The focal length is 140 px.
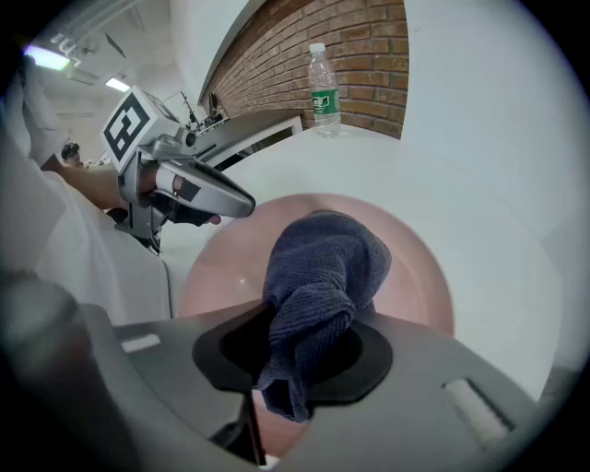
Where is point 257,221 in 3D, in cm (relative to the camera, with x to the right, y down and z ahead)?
(-4.5, -1.1, 16.9)

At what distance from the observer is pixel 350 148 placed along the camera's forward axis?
0.275 metres

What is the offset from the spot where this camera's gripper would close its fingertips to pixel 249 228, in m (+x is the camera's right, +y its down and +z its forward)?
(-0.048, -0.056, 0.062)

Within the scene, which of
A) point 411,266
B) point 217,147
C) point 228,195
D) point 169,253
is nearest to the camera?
point 411,266

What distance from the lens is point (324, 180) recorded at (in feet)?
0.756

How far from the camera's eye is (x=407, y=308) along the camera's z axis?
89mm

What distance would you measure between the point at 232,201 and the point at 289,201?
0.064 m

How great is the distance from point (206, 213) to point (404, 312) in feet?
0.799

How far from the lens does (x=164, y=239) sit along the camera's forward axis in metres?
0.239

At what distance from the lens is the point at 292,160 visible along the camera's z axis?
290 millimetres

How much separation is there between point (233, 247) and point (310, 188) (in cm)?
15.0

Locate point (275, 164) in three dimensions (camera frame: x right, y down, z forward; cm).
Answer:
(-4.2, -14.9, 29.6)

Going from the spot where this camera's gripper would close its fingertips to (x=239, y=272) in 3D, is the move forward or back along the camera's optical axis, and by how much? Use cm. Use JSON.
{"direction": "forward", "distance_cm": 5.2}

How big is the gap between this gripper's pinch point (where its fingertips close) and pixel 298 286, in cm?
3.7

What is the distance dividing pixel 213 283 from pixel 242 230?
7.3cm

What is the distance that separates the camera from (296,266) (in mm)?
84

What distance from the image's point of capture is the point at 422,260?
92 mm

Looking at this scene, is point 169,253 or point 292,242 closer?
point 292,242

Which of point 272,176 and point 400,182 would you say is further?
point 272,176

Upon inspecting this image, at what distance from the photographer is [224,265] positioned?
0.156m

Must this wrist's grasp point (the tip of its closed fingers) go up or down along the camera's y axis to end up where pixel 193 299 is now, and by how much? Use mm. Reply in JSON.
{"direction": "down", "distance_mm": 25}

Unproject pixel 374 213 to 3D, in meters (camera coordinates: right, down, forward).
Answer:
(0.081, -0.017, 0.128)

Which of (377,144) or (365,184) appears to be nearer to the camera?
(365,184)

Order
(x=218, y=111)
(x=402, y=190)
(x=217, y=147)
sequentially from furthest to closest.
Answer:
(x=218, y=111) → (x=217, y=147) → (x=402, y=190)

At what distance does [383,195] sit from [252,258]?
0.674 ft

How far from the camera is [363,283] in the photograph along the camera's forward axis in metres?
0.094

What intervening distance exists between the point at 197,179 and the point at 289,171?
190 mm
